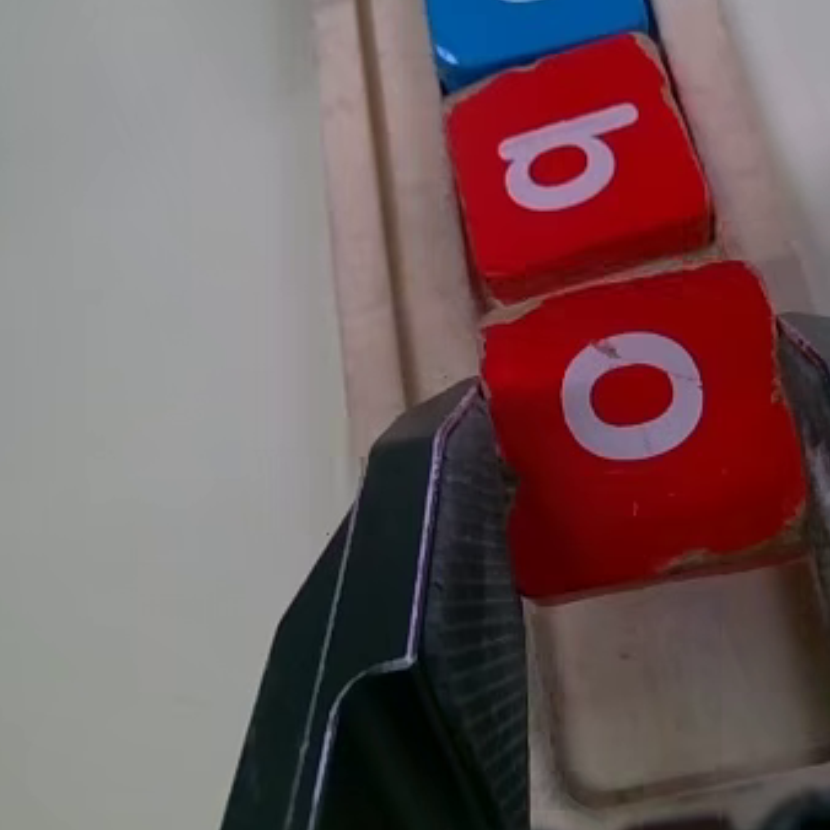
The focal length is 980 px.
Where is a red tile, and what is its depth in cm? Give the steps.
Location: (644, 423)
Edge pixels: (611, 282), (669, 571)
Apparent size = √((669 − 611)² + (571 − 282)²) = 295 px
True size ≈ 2.9 cm
Distance = focal length × true size ÷ apparent size = 980 × 2.9 ÷ 295 = 9.6 cm
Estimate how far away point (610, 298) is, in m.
0.100
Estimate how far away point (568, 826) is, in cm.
9.8
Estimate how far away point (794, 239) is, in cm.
12.2
